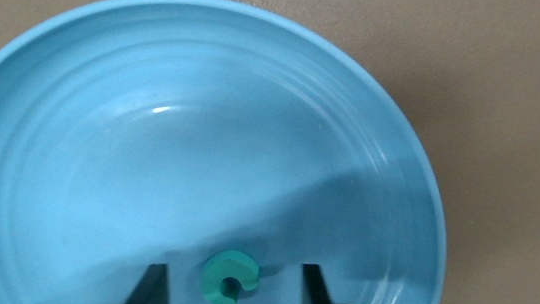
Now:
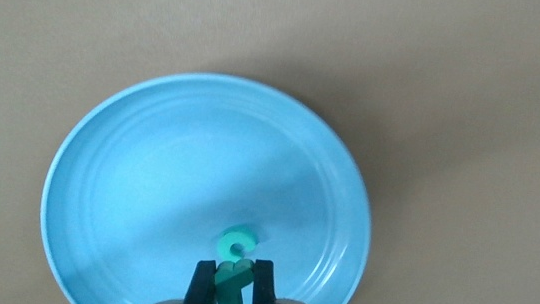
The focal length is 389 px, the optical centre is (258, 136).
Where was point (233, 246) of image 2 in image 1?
[224, 281]
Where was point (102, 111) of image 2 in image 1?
[15, 56]
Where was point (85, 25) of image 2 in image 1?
out of view
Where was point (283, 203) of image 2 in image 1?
[303, 217]
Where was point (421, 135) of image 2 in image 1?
[518, 117]
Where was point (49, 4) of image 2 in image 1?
out of view
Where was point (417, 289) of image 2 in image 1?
out of view
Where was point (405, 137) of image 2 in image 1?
[493, 120]
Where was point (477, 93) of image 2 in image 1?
out of view
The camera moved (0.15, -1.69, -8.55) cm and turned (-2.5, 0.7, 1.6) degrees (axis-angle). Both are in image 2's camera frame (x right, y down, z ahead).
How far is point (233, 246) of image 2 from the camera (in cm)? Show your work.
Match in image 1: (224, 281)
Lens distortion: small
With the camera's turn undone = (224, 281) rotated by (2.5, -0.7, -1.6) degrees = (224, 263)
Parallax in y = 263 − 246 = 17 px
Pixels from centre = 263 − 136 = 127 px
Depth = (focal length × move down − pixels from centre × move ahead) / parallax = (389 × (-1.69) − 127 × (-8.55)) / 17 = (-657.41 − (-1085.85)) / 17 = 428.44 / 17 = 25.2 cm
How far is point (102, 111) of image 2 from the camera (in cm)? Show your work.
Match in image 1: (15, 56)
Lens distortion: small
With the camera's turn undone = (15, 56) rotated by (2.5, -0.7, -1.6) degrees = (4, 44)
Parallax in x = 4 − 102 = -98 px
Pixels from centre = 4 − 258 = -254 px
Depth = (focal length × move right − pixels from centre × move ahead) / parallax = (389 × 0.15 − (-254) × (-8.55)) / (-98) = (58.35 − 2171.7) / (-98) = -2113.35 / (-98) = 21.6 cm
